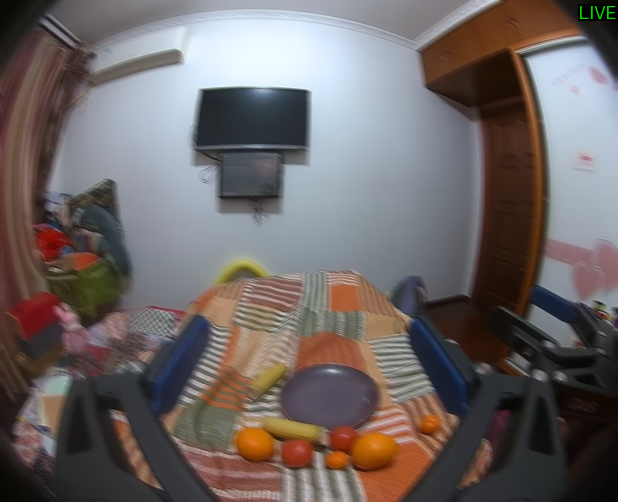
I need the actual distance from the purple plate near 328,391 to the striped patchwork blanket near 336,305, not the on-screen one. 0.38 metres
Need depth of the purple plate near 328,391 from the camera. 0.41 metres
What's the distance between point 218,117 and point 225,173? 0.38 metres
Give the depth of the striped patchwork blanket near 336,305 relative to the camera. 0.78 metres
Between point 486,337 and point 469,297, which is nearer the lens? point 486,337
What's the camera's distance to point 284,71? 1.32 metres
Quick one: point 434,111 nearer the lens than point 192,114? no
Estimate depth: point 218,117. 1.24 metres
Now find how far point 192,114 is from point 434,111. 1.94 metres
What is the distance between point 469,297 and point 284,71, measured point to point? 2.61 metres
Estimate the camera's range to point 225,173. 1.33 metres
